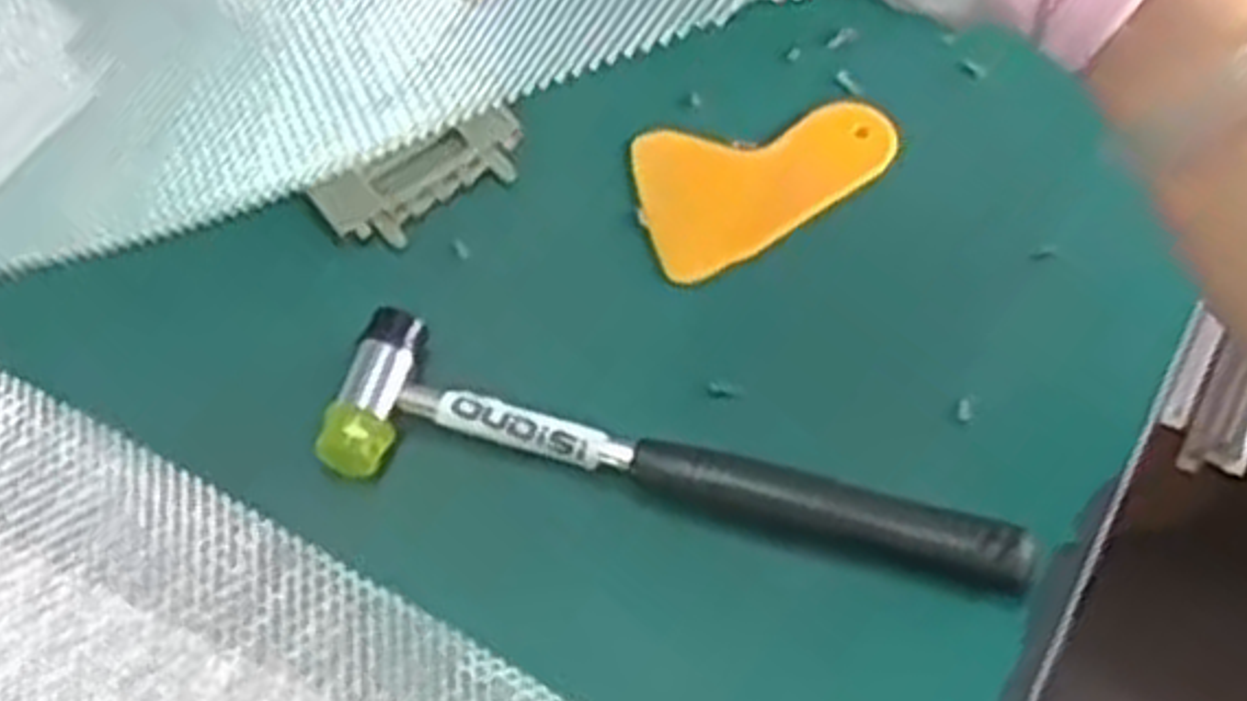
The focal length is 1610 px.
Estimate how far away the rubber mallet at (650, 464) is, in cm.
56.1
